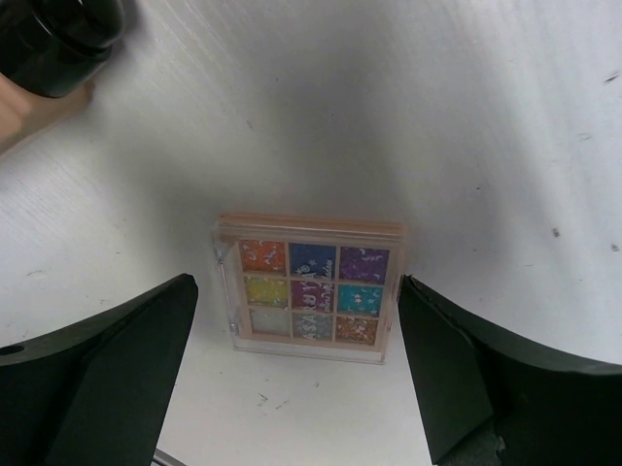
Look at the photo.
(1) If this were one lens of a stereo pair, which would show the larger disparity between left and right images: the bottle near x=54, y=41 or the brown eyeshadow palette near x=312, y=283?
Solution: the bottle
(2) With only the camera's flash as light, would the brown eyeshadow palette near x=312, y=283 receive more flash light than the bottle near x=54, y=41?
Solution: no
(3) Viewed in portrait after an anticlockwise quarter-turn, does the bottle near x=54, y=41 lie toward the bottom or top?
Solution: bottom
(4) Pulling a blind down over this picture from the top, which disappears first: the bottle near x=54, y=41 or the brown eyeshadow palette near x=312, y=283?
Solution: the bottle
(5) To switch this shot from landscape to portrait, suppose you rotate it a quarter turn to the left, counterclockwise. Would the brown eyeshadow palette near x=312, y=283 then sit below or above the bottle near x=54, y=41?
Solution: above
